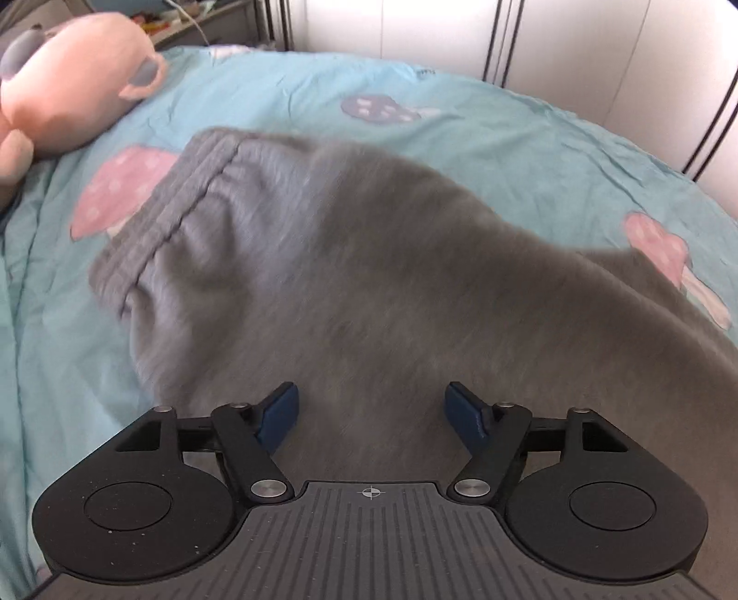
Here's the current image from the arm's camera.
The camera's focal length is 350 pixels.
What's the depth to the spot at [181, 238]? -> Roughly 0.184 m.
Compute the norm of the vector from the spot at [195, 227] to the spot at [77, 280]. -> Roughly 0.153 m.
Quick one: depth of the spot at [493, 101]? -> Roughly 0.352 m.
